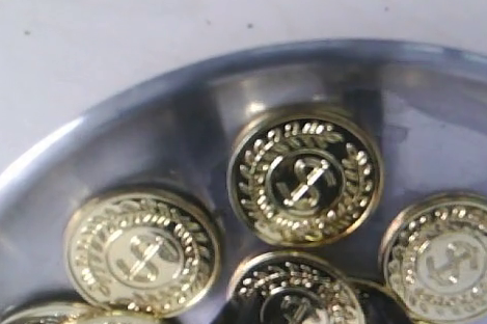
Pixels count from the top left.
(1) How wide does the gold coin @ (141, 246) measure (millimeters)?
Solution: 34 mm
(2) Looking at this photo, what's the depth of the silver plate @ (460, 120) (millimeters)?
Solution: 113 mm
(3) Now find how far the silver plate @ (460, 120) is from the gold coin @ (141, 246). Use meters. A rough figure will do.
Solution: 0.08 m
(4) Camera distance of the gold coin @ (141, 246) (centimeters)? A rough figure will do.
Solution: 12 cm
